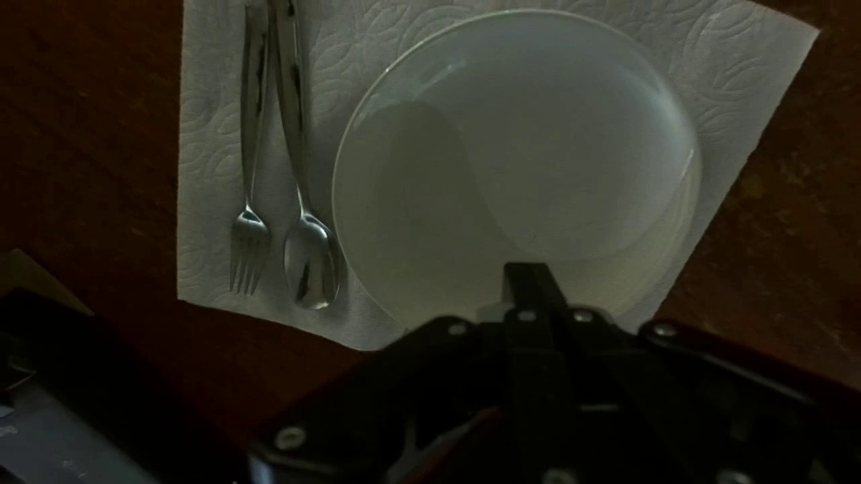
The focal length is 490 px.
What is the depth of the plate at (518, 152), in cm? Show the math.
Actual size ≈ 22.0 cm
Edge pixels: (334, 175), (698, 155)
Apparent size = √((698 − 334)² + (175 − 155)²) = 365 px
Depth = focal length × actual size ÷ apparent size = 490 × 22.0 ÷ 365 = 29.5 cm
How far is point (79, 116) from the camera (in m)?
0.299
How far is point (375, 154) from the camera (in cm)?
30.4
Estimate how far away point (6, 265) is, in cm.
33.9
